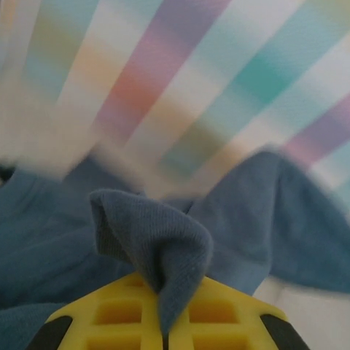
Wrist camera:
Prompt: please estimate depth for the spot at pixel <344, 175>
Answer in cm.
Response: 63.2

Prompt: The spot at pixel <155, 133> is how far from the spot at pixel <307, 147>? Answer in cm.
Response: 31.9

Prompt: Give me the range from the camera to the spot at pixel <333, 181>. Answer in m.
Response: 0.649

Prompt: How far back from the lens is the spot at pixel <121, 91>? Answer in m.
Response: 0.578

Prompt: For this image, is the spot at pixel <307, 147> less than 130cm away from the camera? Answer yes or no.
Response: yes

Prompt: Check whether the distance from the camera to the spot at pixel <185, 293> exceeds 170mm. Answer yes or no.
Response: no

